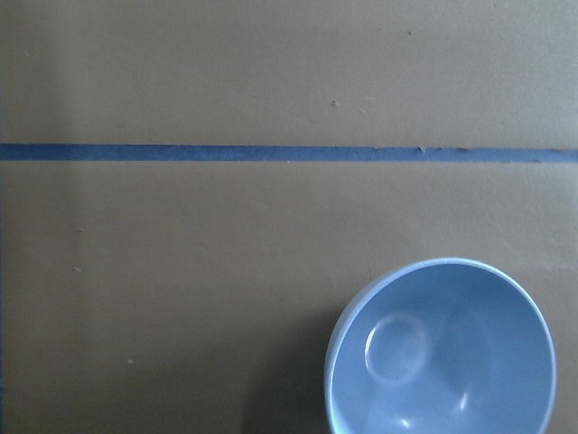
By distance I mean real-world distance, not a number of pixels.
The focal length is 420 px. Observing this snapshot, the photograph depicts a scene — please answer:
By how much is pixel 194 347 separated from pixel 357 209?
0.136 meters

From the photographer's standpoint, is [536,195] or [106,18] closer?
[106,18]

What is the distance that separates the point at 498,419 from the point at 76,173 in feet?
0.979

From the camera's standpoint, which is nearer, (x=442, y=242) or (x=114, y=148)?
(x=114, y=148)

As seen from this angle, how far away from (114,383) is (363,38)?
0.269 metres

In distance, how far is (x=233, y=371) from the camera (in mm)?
264

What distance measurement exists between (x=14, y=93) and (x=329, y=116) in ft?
0.617

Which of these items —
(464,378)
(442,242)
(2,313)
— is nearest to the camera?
(2,313)

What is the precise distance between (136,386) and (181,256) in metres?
0.083

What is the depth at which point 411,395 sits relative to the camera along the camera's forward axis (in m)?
0.266

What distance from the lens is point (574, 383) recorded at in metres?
0.306

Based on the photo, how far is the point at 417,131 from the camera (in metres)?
0.285

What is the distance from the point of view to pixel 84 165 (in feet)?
0.818

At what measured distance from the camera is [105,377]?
0.251 m

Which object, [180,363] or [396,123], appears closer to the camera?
[180,363]

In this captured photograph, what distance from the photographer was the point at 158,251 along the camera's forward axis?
0.841ft

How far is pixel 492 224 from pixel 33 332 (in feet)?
0.992

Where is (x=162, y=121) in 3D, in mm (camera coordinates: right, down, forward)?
(-78, -60, 257)

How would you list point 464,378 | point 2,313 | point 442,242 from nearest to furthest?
1. point 2,313
2. point 464,378
3. point 442,242

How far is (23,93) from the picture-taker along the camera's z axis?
24.3cm

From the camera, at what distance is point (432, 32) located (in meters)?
0.286

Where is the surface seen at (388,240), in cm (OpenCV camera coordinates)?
(6.7, 1.4, 28.2)

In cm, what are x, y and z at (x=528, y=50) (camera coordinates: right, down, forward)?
(17.1, -12.1, 29.9)
